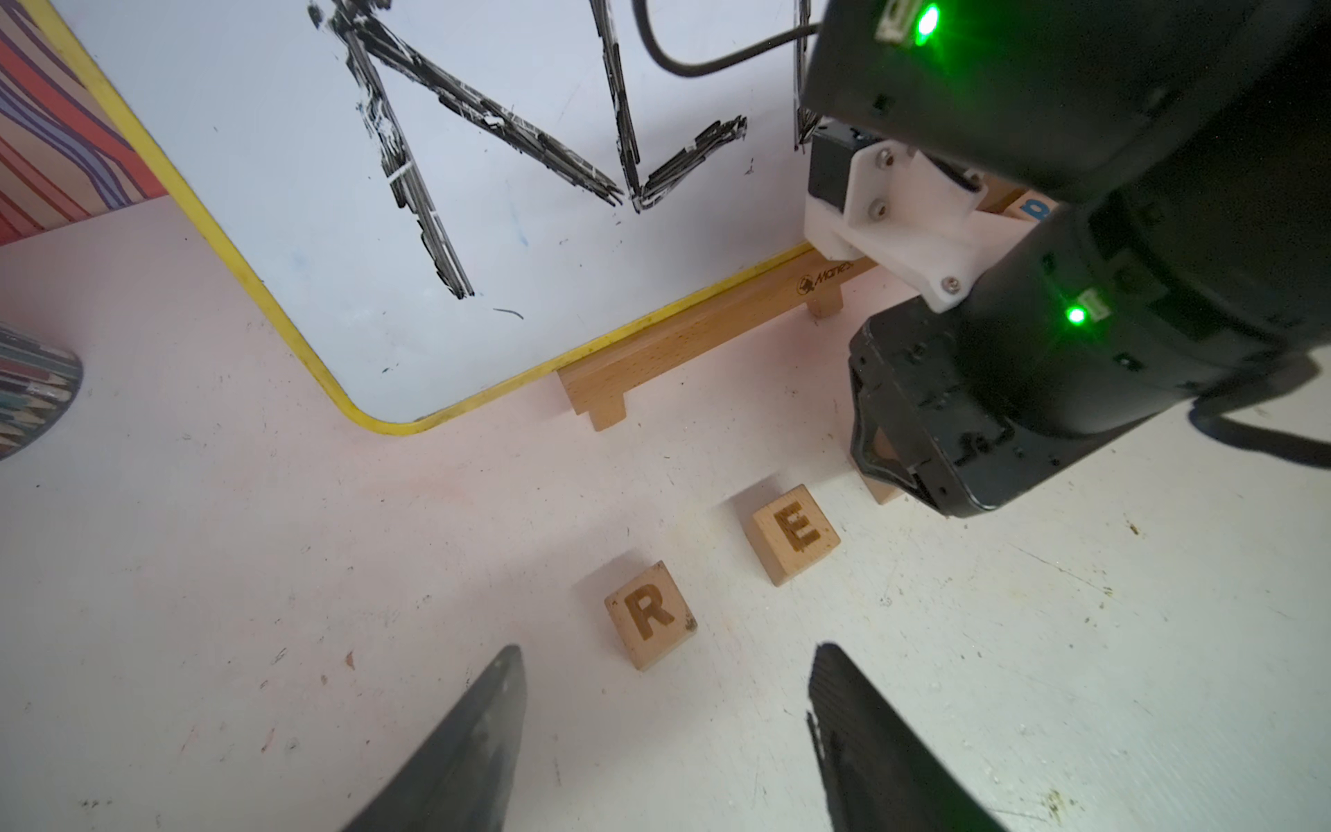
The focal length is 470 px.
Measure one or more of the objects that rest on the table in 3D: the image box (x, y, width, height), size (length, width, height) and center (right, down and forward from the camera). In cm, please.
wooden board stand: [558, 251, 317, 180], [17.0, 2.0, 5.8], [3.2, -3.4, 25.1] cm

